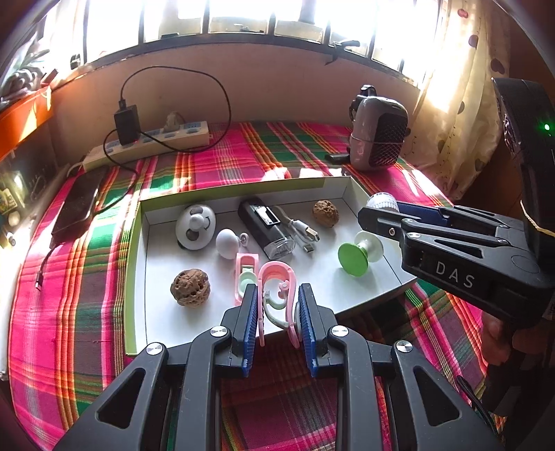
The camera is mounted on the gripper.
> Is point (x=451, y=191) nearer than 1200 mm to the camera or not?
yes
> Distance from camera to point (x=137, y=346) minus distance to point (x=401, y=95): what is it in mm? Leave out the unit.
-380
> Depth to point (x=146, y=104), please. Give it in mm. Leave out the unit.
324
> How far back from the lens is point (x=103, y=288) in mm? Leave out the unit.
148
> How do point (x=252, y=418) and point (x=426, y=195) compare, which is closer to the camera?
point (x=252, y=418)
